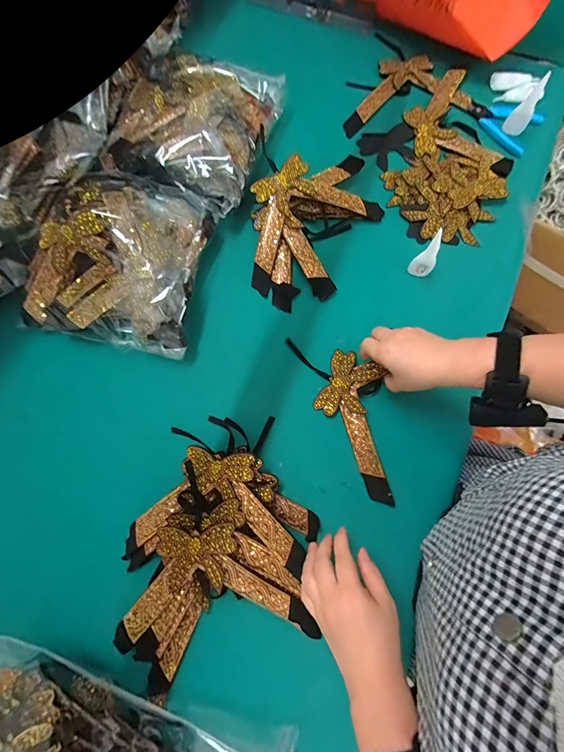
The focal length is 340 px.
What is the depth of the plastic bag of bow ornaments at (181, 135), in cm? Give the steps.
Edges: (279, 75), (221, 217)
True size parallel to the image plane ≈ 23.9 cm
Size in pixels = sqrt((279 - 221)^2 + (217 - 75)^2) = 153 px
Distance = focal length * true size / size in pixels = 340 * 23.9 / 153 = 53.1 cm
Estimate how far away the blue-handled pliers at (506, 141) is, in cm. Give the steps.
Edges: (476, 120), (544, 120)
True size parallel to the image plane ≈ 11.4 cm
Size in pixels = 544 - 476 = 68 px
Distance = focal length * true size / size in pixels = 340 * 11.4 / 68 = 57.0 cm
